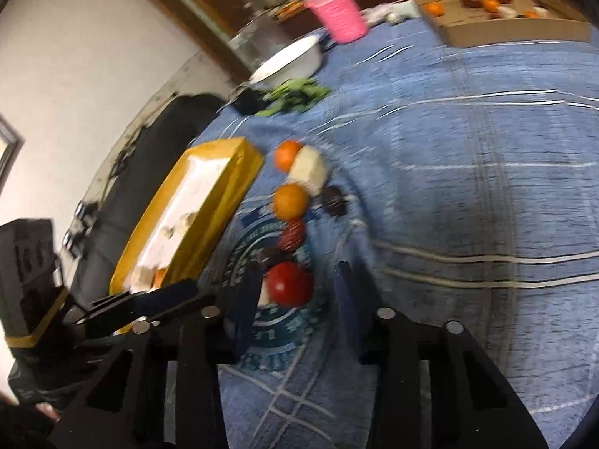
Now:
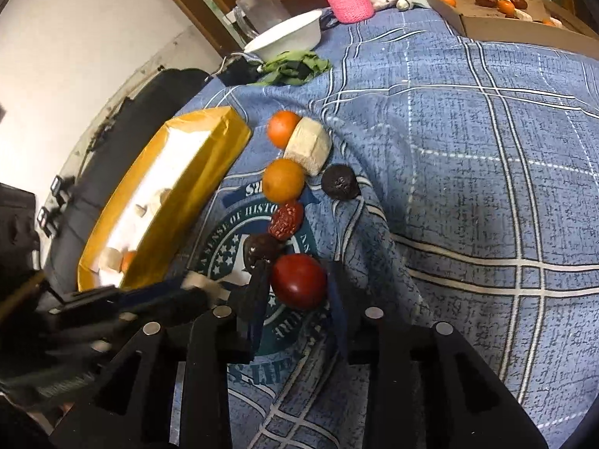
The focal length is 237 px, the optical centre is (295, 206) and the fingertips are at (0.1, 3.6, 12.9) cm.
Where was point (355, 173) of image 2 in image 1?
[344, 192]
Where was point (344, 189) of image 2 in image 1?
[337, 207]
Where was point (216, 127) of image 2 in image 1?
[232, 156]
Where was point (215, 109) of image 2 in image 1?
[230, 139]
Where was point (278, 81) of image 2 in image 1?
[284, 108]
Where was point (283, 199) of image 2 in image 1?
[290, 217]
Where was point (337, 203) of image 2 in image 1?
[335, 218]
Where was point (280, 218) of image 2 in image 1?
[287, 234]
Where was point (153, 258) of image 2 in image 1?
[183, 274]
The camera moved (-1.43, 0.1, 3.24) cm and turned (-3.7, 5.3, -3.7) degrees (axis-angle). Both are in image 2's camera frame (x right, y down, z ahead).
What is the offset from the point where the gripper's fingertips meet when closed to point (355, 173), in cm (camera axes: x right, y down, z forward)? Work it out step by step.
Same point in image 1: (344, 192)
Lens distortion: small
Without the rotation = (344, 192) rotated by (3.7, -5.3, 3.7) degrees = (323, 179)
Disparity in x = 323 - 355 = -32 px
Pixels from centre = 323 - 295 = 28 px
Depth = (focal length * move right - pixels from centre * move ahead) / disparity = (237 * (-1.43) - 28 * 3.24) / (-32) = (-338.91 - 90.72) / (-32) = -429.63 / (-32) = 13.4 cm
Right of the camera = (x - centre x) * depth / focal length = (355 - 295) * 13.4 / 237 = 3.4 cm
Down from the camera = (y - centre y) * depth / focal length = (173 - 206) * 13.4 / 237 = -1.9 cm
Offset = (right, down, depth) - fingertips = (3.4, -1.9, 13.4) - (0.1, 3.6, 12.9) = (3.3, -5.5, 0.5) cm
Would the fingertips close on that exact spot? no
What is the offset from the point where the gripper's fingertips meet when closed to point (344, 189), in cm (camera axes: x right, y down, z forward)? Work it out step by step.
Same point in image 1: (337, 207)
Lens distortion: small
Without the rotation = (337, 207) rotated by (3.7, -5.3, 3.7) degrees = (315, 194)
Disparity in x = 315 - 344 = -29 px
Pixels from centre = 315 - 295 = 20 px
Depth = (focal length * move right - pixels from centre * move ahead) / disparity = (237 * (-1.43) - 20 * 3.24) / (-29) = (-338.91 - 64.8) / (-29) = -403.71 / (-29) = 13.9 cm
Right of the camera = (x - centre x) * depth / focal length = (344 - 295) * 13.9 / 237 = 2.9 cm
Down from the camera = (y - centre y) * depth / focal length = (189 - 206) * 13.9 / 237 = -1.0 cm
Offset = (right, down, depth) - fingertips = (2.9, -1.0, 13.9) - (0.1, 3.6, 12.9) = (2.8, -4.6, 1.0) cm
Would the fingertips close on that exact spot? no
